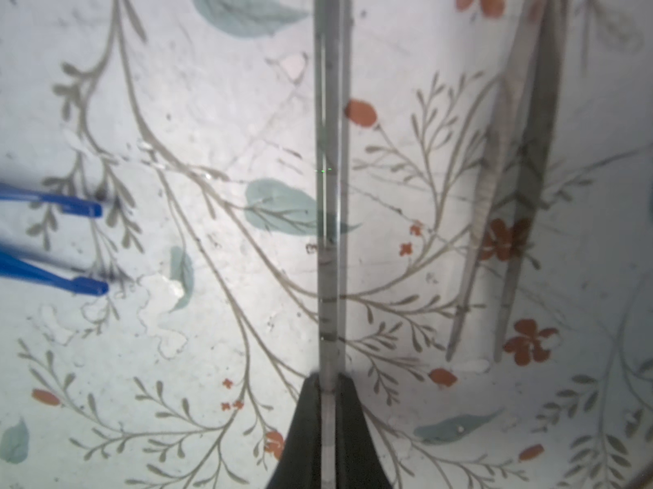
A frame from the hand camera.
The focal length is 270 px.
### Work out how far the thin pale rod at pixel (330,169) is from the camera's viewpoint.
72 mm.

### What's the distance from my viewpoint to the point at (429,412)?
99 mm.

### How far does the thin pale rod at pixel (330,169) sit from the point at (472,329)?
64 mm.

### the depth at the point at (347,175)?
72 mm.

### Depth reading at the point at (248,410)?
103 mm.

### Estimate the real-world distance between the point at (347,175) and the point at (429,412).
84 mm.

### Please tell me the depth of the point at (92,179) as seen from the camera.
76 mm.

